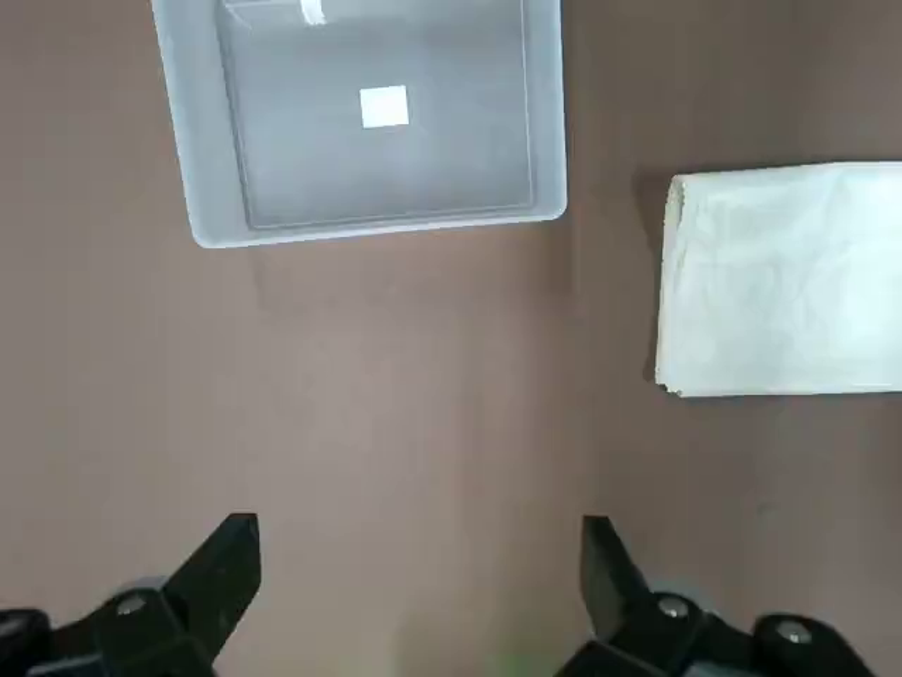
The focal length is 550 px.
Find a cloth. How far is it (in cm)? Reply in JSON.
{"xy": [781, 267], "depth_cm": 55.3}
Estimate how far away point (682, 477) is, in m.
0.615
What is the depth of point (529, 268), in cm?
57.2
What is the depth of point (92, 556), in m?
0.641
